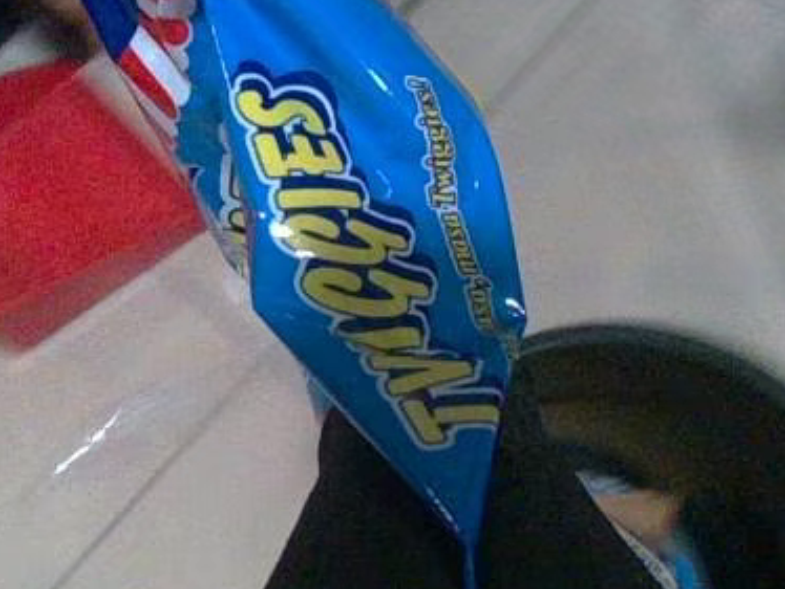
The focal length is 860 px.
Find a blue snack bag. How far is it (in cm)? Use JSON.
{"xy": [336, 156], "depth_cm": 7.6}
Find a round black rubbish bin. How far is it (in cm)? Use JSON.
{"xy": [783, 516], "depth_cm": 45.6}
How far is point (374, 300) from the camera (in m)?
0.076
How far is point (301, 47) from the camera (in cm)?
7.6
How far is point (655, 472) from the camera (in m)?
0.563
